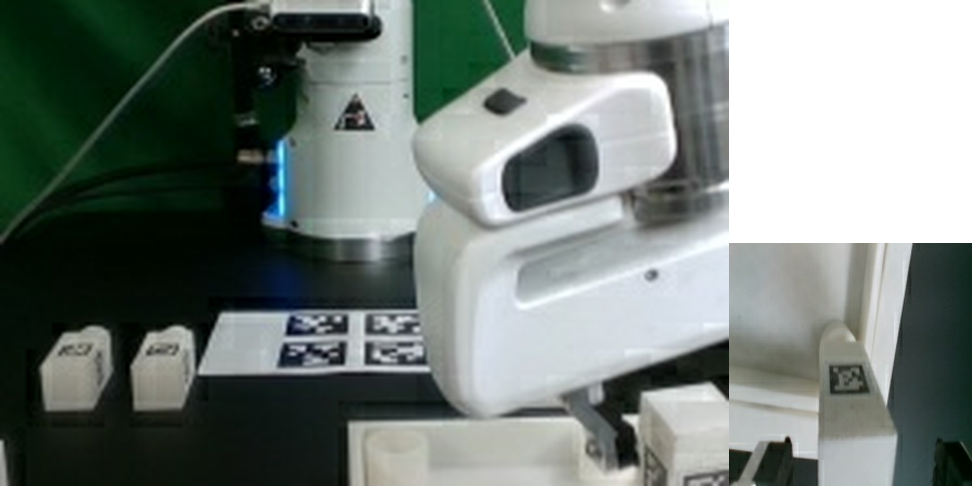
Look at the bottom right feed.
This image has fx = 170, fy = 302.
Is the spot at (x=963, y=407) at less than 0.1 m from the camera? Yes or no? no
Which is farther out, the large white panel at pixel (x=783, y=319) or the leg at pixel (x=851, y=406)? The large white panel is the more distant one.
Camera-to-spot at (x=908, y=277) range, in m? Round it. That's 0.17 m.
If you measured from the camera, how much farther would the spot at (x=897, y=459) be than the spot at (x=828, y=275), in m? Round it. I'd say 0.05 m.
